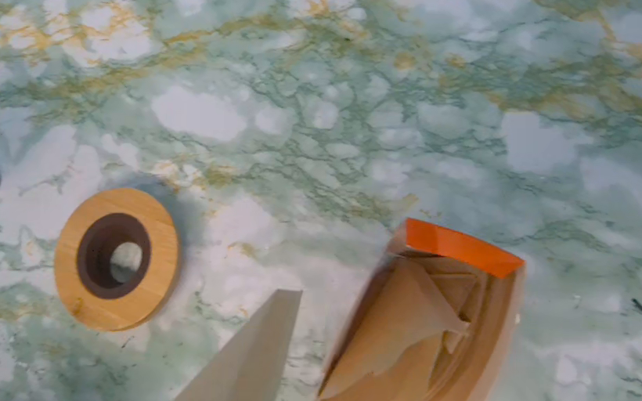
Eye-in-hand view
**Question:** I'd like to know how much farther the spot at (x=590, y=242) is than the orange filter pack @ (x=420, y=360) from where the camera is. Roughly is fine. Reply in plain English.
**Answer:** The offset in depth of the spot at (x=590, y=242) relative to the orange filter pack @ (x=420, y=360) is 4 in.

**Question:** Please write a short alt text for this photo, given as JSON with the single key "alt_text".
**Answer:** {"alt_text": "A round wooden ring with a dark centre and an open pack of brown paper on a green and white marbled surface"}

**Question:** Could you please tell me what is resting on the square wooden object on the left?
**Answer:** It's round, and nothing is resting on it.

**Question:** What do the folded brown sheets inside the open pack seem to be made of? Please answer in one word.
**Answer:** Paper

